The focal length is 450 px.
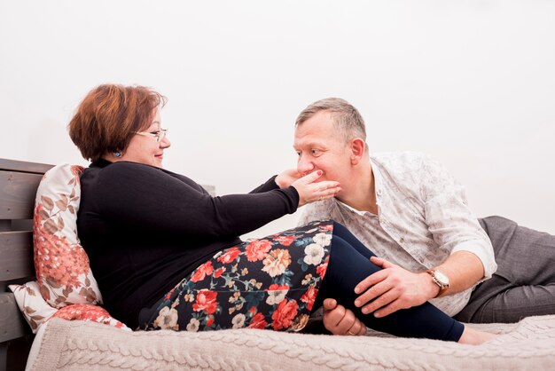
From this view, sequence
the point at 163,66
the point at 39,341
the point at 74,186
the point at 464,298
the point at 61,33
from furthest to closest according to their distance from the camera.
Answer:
the point at 163,66 > the point at 61,33 > the point at 464,298 > the point at 74,186 > the point at 39,341

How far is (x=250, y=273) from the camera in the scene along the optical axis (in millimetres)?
1088

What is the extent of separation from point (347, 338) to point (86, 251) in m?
0.75

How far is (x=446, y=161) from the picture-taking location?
8.69 feet

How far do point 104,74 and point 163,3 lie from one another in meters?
0.55

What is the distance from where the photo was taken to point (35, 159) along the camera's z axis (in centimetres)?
174

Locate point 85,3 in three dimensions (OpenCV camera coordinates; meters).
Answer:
(-0.86, -0.81, 1.99)

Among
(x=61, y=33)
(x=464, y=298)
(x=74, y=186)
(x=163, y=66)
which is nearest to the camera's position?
(x=74, y=186)

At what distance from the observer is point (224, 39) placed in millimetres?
2506

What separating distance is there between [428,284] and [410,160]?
598 millimetres

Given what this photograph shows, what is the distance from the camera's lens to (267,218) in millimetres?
1198

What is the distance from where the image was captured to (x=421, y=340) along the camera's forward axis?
100cm

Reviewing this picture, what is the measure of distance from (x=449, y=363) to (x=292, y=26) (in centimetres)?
218

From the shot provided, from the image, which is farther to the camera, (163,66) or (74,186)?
(163,66)

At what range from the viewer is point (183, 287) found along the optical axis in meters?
1.10

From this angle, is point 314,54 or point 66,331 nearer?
point 66,331

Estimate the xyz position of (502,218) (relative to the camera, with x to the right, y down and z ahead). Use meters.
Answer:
(0.92, 0.14, 1.83)

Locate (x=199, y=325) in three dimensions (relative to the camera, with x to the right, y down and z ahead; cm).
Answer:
(-19, 34, 108)

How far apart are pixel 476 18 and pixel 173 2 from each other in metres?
1.77

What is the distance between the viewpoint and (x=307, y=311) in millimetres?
1122

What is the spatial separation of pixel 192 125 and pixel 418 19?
1.50 metres

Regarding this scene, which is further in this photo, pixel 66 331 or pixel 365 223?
pixel 365 223

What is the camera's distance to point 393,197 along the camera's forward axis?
160 centimetres
